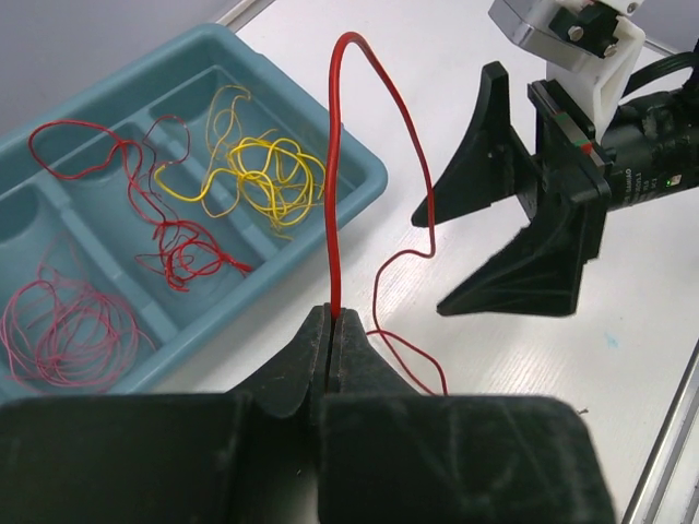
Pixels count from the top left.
<question>Of the spot at (137,386) and the spot at (139,98), which lies nearer to the camera?</question>
<answer>the spot at (137,386)</answer>
<question>I'd like the distance from the camera to the spot at (265,280).</question>
<answer>37.2 cm</answer>
<question>What distance separates the spot at (22,355) from the camera?</question>
<answer>38.8 cm</answer>
<question>Guess how far the spot at (461,342) is from the lens.</question>
<answer>44.8 cm</answer>
